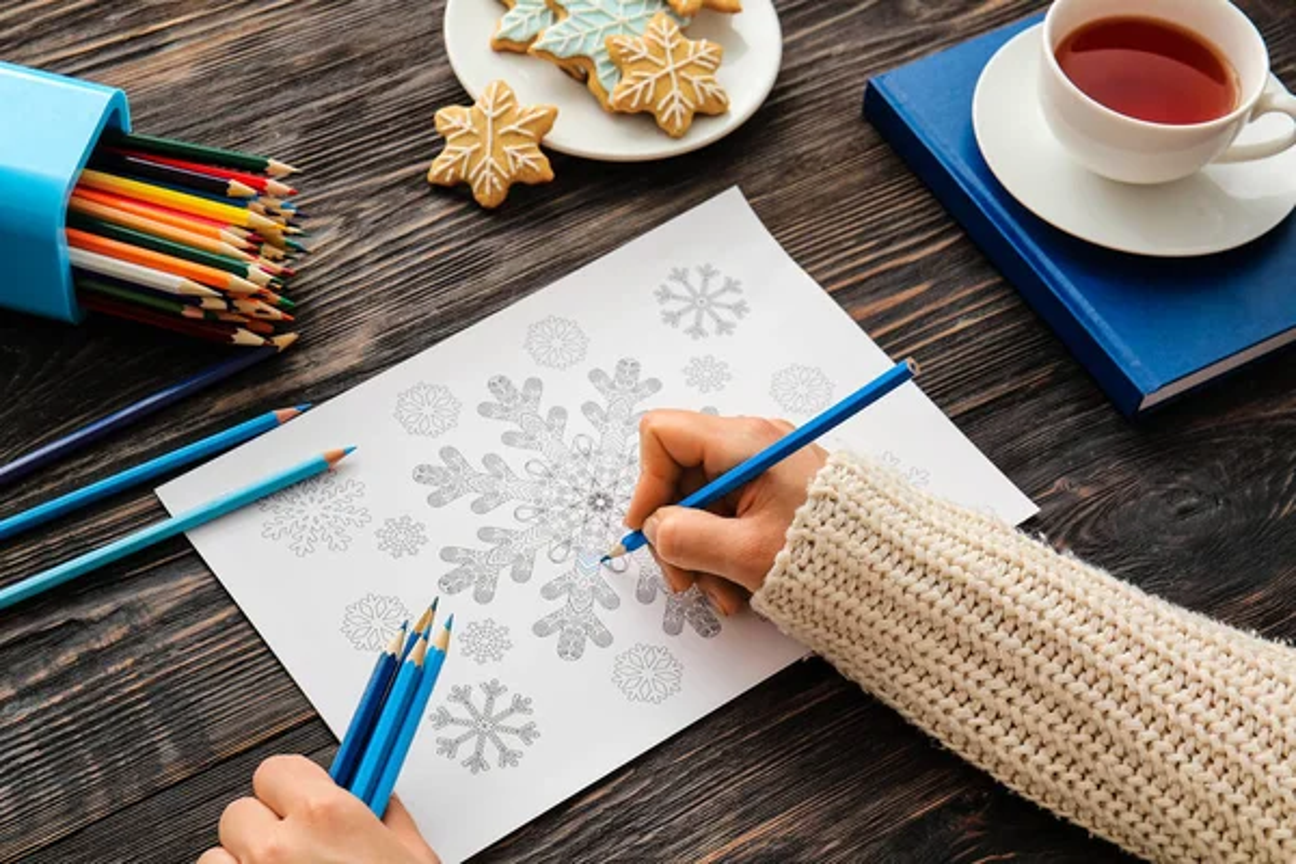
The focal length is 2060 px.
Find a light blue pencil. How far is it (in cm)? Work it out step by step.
Pixel: (783, 448)
Opposite edges: (603, 560), (916, 363)
Span in pixels = √((916 − 603)² + (560 − 363)²) = 370 px
Physical span ≈ 16.5 cm
Depth = focal length × physical span ÷ span in pixels = 2060 × 16.5 ÷ 370 = 91.9 cm
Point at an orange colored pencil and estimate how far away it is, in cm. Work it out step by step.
Pixel: (160, 262)
Opposite edges: (68, 236), (258, 290)
Span in pixels = √((258 − 68)² + (290 − 236)²) = 198 px
Physical span ≈ 9.2 cm
Depth = focal length × physical span ÷ span in pixels = 2060 × 9.2 ÷ 198 = 95.7 cm
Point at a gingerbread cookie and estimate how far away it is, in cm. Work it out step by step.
Pixel: (493, 145)
Opposite edges: (428, 178), (556, 113)
Span in pixels = √((556 − 428)² + (178 − 113)²) = 144 px
Physical span ≈ 7.2 cm
Depth = focal length × physical span ÷ span in pixels = 2060 × 7.2 ÷ 144 = 103.0 cm
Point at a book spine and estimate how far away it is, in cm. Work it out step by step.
Pixel: (999, 247)
Opposite edges: (865, 91), (1137, 411)
Span in pixels = √((1137 − 865)² + (411 − 91)²) = 420 px
Physical span ≈ 21.3 cm
Depth = focal length × physical span ÷ span in pixels = 2060 × 21.3 ÷ 420 = 104.5 cm
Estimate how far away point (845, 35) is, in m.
1.126
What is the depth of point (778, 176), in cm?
107.9
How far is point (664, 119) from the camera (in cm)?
105.4
